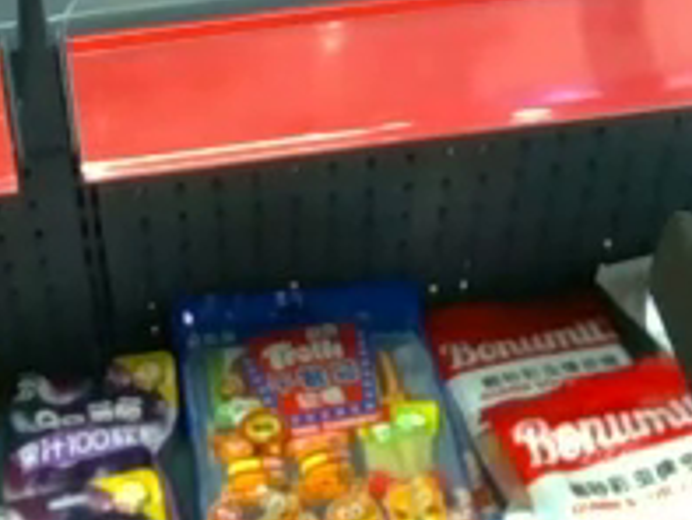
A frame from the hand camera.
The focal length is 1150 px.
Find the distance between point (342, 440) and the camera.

~685 mm

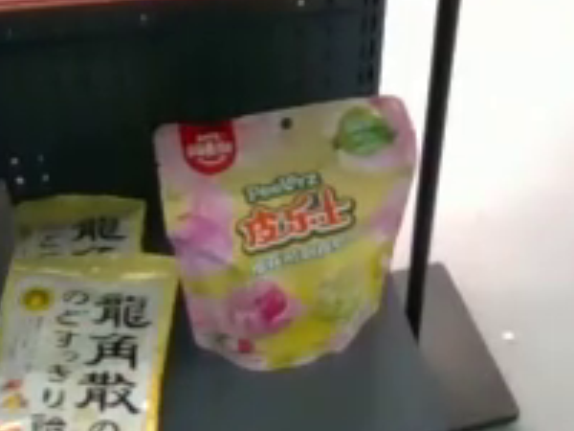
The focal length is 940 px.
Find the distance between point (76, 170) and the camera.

~823 mm

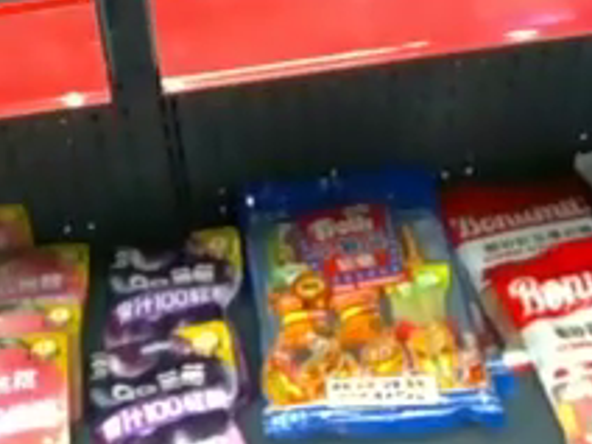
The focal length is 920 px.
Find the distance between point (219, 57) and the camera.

~326 mm

